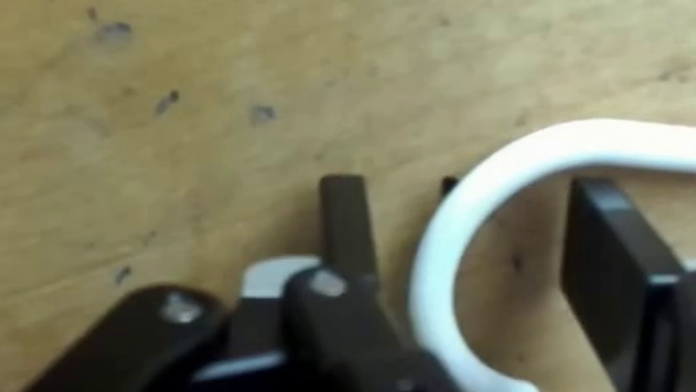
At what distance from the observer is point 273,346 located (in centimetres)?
12.2

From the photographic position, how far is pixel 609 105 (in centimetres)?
17.6

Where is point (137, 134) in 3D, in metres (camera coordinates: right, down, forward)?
(-0.036, -0.011, 0.165)

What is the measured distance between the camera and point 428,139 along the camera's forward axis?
0.173 metres

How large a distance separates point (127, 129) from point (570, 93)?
77 mm

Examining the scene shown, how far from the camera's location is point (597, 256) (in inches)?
6.24

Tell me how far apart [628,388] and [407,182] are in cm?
5.1

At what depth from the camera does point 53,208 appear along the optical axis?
0.168 m

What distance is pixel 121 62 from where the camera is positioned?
160 mm

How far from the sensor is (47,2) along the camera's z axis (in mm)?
154

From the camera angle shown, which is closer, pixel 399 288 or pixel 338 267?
pixel 338 267

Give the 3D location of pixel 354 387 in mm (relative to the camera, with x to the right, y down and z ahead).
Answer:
(1, 19, 99)

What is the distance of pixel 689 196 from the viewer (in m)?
0.185

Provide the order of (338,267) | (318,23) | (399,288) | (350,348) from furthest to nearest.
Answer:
(399,288), (318,23), (338,267), (350,348)

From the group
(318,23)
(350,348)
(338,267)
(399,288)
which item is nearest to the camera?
(350,348)

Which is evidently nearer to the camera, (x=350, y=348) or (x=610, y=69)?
(x=350, y=348)

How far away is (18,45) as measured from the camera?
0.156 meters

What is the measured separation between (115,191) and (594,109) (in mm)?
85

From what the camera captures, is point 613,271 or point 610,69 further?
point 610,69

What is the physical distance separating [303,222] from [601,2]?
2.50 inches

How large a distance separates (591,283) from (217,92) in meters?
0.068

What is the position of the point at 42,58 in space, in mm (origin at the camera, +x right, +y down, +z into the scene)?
(-50, -22, 158)
